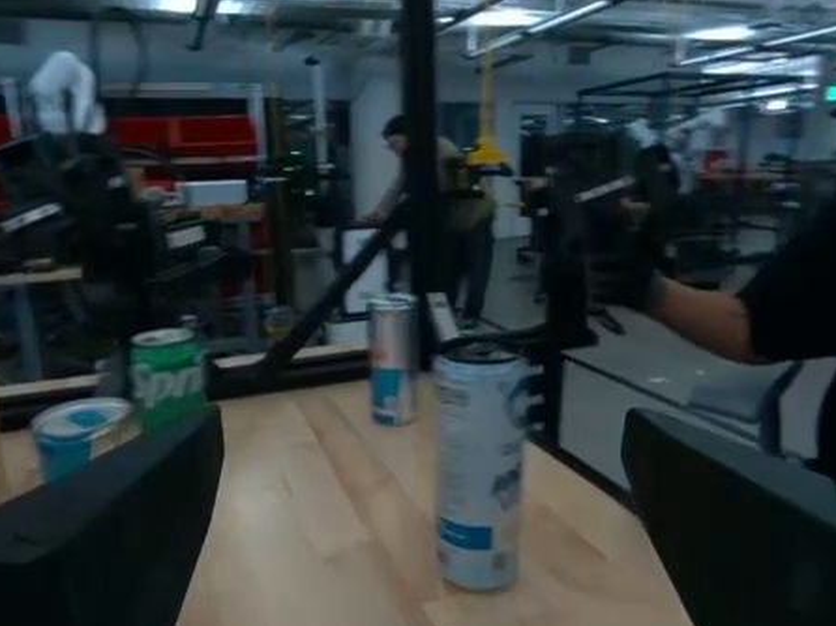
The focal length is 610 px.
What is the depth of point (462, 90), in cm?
454.4
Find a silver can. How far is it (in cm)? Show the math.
Location: (478, 462)
Opposite edges: (486, 345), (486, 591)
Span in pixels = 591 − 345 = 246 px
Actual span ≈ 16.0 cm
Depth = focal length × actual span / span in pixels = 610 × 16.0 / 246 = 39.7 cm
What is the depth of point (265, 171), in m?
3.870
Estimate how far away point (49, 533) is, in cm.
6.0
